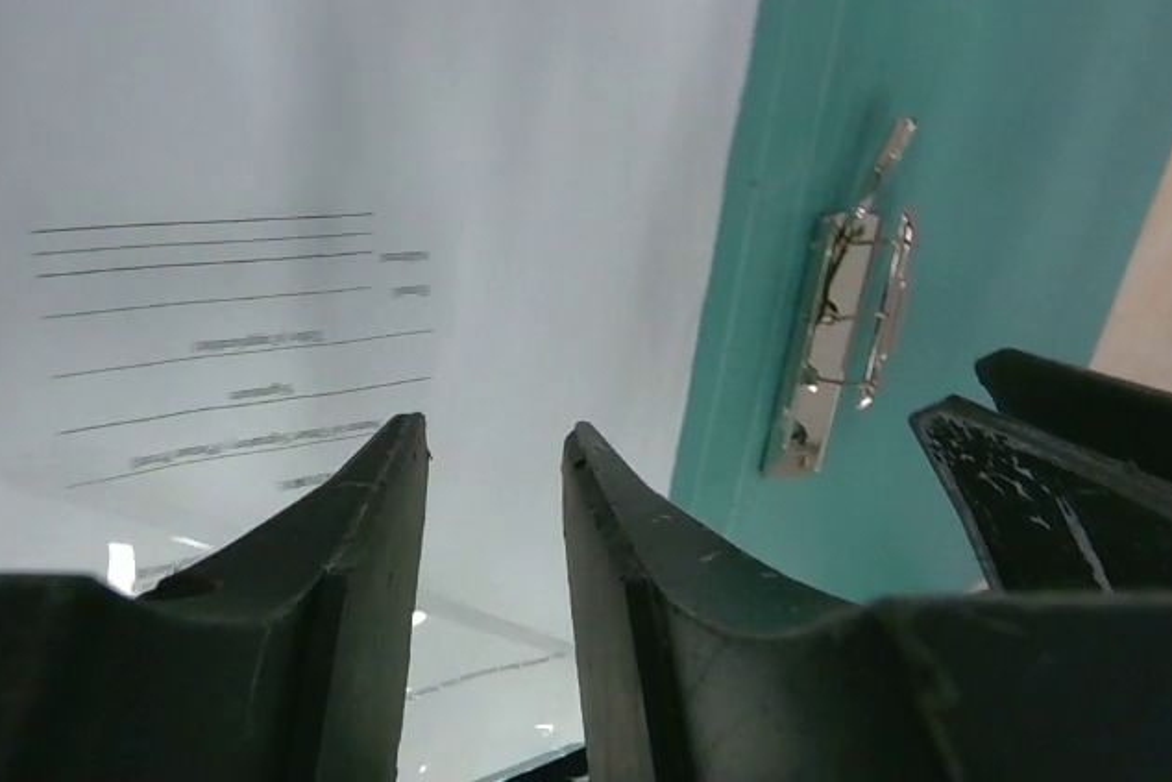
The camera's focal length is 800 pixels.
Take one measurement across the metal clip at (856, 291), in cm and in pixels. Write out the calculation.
Real size ≈ 12.8 cm
Edge pixels: (815, 473), (893, 130)
Size in pixels = √((893 - 815)² + (473 - 130)²) = 352 px
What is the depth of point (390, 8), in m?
0.171
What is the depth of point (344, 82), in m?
0.172
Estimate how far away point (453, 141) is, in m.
0.189
